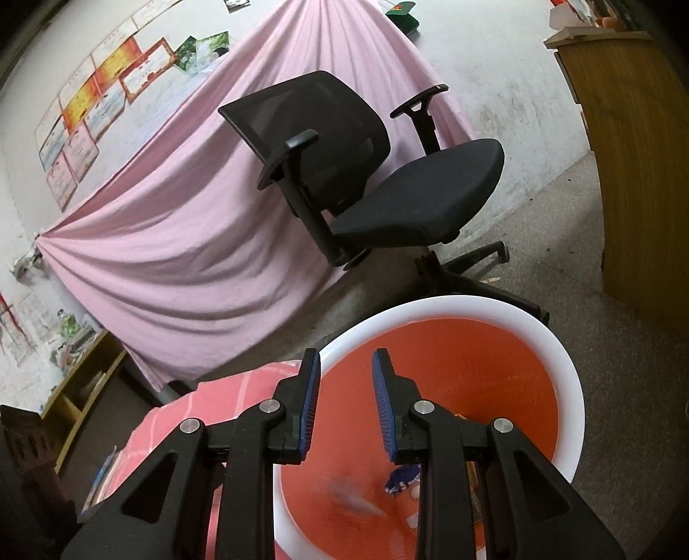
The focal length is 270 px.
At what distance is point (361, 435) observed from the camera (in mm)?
290

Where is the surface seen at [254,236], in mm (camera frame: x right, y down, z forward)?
(-321, -187, 924)

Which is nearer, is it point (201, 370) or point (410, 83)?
point (410, 83)

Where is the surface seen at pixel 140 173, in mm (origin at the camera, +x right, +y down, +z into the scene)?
(-792, -447, 743)

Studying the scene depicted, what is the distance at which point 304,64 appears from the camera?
2.336 feet

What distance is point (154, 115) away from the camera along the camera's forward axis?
697 mm

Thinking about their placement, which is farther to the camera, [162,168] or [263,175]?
[162,168]

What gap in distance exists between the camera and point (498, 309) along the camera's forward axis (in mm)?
210

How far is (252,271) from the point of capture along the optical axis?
96.5cm

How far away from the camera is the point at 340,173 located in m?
0.77

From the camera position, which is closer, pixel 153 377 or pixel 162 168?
pixel 162 168

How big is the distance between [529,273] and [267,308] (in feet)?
3.31

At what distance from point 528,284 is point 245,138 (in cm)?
99.4

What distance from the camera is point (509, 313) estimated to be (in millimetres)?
199

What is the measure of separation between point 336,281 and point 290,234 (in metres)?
0.28

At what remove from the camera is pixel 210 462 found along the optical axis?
0.06 metres

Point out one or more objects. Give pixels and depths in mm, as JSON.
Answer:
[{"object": "blue-and-white wrapper", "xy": [403, 478], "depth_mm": 326}]

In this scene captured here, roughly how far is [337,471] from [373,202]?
550 mm
